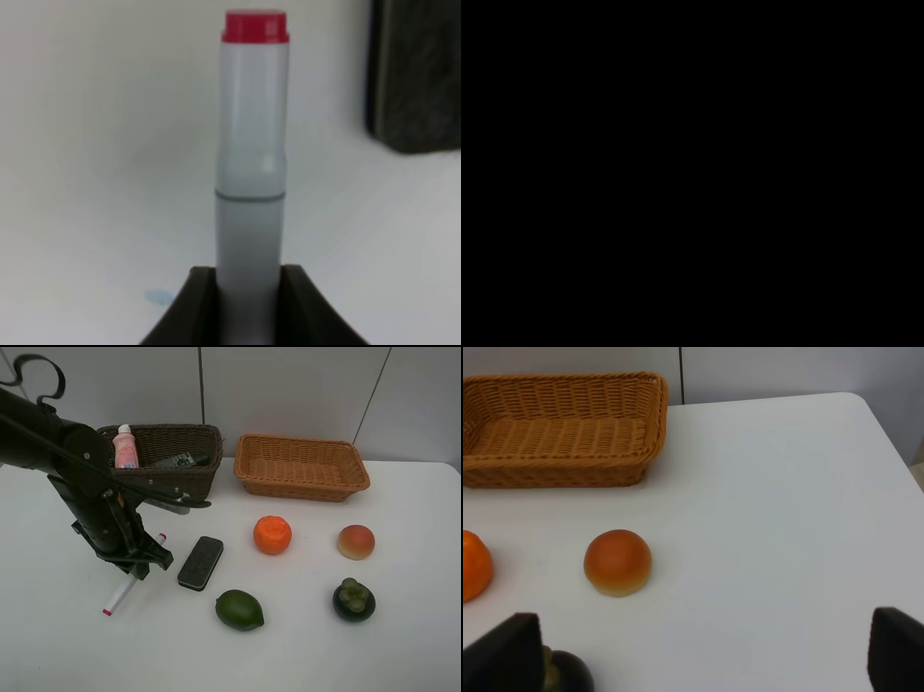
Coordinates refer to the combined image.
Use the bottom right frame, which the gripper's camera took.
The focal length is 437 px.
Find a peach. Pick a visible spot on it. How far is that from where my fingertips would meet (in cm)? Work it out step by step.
Where the fingertips would meet: pixel (704, 629), depth ~ 12.0 cm
Peach: pixel (617, 562), depth ~ 41.2 cm
Forward = object depth - fingertip depth = 41.2 - 12.0 = 29.2 cm
Right of the fingertips ~ -7.5 cm
Down from the fingertips ~ 1.0 cm
Straight-line distance = sqrt(forward**2 + right**2 + down**2) = sqrt(29.2**2 + (-7.5)**2 + 1.0**2) = 30.2 cm
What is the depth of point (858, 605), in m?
0.43
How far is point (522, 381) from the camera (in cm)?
62.1
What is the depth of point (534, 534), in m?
0.50
